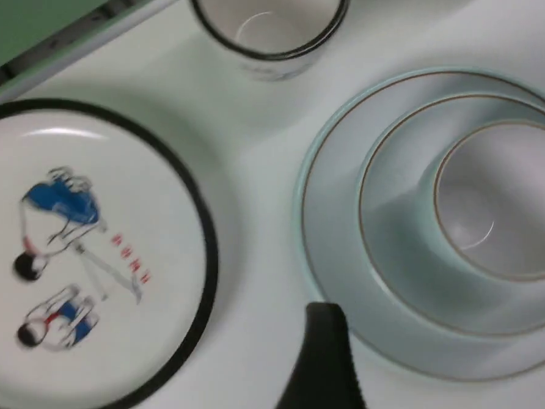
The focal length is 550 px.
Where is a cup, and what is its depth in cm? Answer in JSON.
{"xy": [272, 20], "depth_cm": 32.4}
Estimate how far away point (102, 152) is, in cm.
31.1
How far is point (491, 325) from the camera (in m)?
0.292
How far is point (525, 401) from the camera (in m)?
0.306
